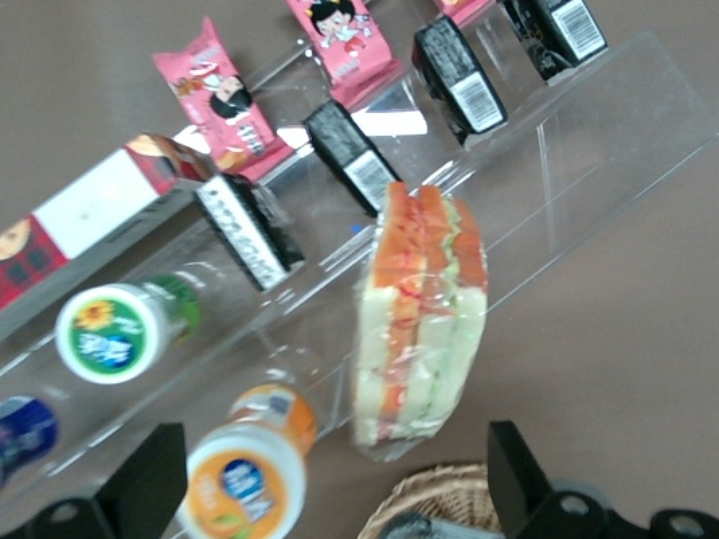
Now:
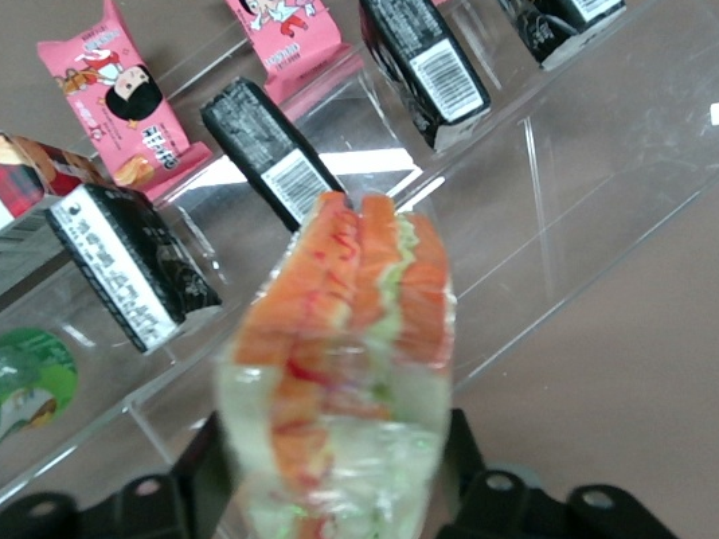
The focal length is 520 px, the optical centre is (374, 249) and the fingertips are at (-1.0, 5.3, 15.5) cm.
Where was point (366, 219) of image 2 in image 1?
[424, 203]
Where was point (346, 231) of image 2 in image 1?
[413, 212]
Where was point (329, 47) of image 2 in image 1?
[382, 62]
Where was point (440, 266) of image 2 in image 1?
[475, 235]
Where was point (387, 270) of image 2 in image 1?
[445, 238]
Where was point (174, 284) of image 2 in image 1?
[280, 244]
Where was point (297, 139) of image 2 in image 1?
[369, 142]
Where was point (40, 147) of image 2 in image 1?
[167, 141]
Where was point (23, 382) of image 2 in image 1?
[175, 311]
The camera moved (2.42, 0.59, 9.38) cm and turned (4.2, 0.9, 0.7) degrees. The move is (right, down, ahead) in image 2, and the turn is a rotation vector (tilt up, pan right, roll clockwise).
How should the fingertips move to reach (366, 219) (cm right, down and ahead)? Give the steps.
Same point in image 1: (424, 203)
Lens distortion: small
Without the rotation = (424, 203) rotated by (-4.2, -0.9, -0.7) degrees = (415, 241)
Shift in x = 415 - 366 = 49 px
Pixels from centre = 415 - 374 = 41 px
Depth = (focal length * move right - pixels from centre * move ahead) / shift = (520 * 2.42 - 41 * 9.38) / 49 = (1258.4 - 384.58) / 49 = 873.82 / 49 = 17.8 cm
Right of the camera = (x - centre x) * depth / focal length = (366 - 374) * 17.8 / 520 = -0.3 cm
Down from the camera = (y - centre y) * depth / focal length = (219 - 249) * 17.8 / 520 = -1.0 cm
From the fingertips = (right, down, depth) - fingertips = (-0.3, -1.0, 17.8) - (-1.0, 5.3, 15.5) = (0.7, -6.3, 2.3) cm
Between the fingers? no
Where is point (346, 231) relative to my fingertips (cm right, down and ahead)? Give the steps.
Same point in image 1: (413, 212)
Lens distortion: small
Without the rotation = (413, 212) rotated by (-4.2, -0.9, -0.7) degrees = (404, 250)
Shift in x = 404 - 346 = 58 px
Pixels from centre = 404 - 374 = 30 px
Depth = (focal length * move right - pixels from centre * move ahead) / shift = (520 * 2.42 - 30 * 9.38) / 58 = (1258.4 - 281.4) / 58 = 977 / 58 = 16.8 cm
Right of the camera = (x - centre x) * depth / focal length = (346 - 374) * 16.8 / 520 = -0.9 cm
Down from the camera = (y - centre y) * depth / focal length = (231 - 249) * 16.8 / 520 = -0.6 cm
From the fingertips = (right, down, depth) - fingertips = (-0.9, -0.6, 16.8) - (-1.0, 5.3, 15.5) = (0.1, -5.9, 1.3) cm
Between the fingers? no
